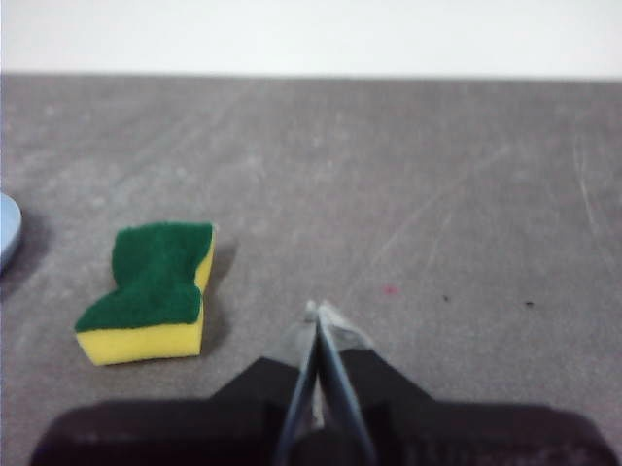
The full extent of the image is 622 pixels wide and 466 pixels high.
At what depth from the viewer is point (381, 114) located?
0.585 metres

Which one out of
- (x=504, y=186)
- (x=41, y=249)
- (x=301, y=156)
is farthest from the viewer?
(x=301, y=156)

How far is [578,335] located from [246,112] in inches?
19.13

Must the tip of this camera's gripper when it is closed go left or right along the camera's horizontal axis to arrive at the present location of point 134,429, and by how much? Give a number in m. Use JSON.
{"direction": "left", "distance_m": 0.022}

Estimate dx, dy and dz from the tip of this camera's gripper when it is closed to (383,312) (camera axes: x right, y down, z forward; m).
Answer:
(0.043, 0.027, 0.154)

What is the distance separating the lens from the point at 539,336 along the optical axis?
10.52 inches

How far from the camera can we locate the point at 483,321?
10.96 inches

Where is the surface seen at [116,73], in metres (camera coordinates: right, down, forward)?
(-0.369, -0.289, 0.802)

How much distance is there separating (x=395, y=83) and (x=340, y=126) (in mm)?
206

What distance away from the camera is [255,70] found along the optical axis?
77.1 cm

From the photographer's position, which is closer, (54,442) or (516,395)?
(54,442)

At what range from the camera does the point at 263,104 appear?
63.5cm

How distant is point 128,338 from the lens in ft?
0.809

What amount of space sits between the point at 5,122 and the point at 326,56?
486mm

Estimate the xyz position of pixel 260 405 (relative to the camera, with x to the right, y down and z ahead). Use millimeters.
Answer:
(-8, 23, 58)

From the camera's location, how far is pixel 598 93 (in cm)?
62.6

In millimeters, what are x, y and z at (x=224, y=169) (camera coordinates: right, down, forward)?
(-101, -67, 467)

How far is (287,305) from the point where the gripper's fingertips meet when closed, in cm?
16.5

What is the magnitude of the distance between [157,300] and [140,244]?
62 mm

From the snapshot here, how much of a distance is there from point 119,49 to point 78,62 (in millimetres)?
94

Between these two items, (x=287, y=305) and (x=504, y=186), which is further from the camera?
(x=504, y=186)

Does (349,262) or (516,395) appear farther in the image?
(349,262)

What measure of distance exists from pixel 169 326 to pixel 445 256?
0.663 feet

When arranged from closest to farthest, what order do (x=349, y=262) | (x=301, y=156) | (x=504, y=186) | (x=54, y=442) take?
(x=54, y=442) → (x=349, y=262) → (x=504, y=186) → (x=301, y=156)

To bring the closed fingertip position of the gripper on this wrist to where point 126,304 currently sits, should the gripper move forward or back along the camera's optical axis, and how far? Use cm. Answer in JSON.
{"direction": "forward", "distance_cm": 11.8}

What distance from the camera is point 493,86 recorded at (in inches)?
26.27

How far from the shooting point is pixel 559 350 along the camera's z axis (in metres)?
0.258
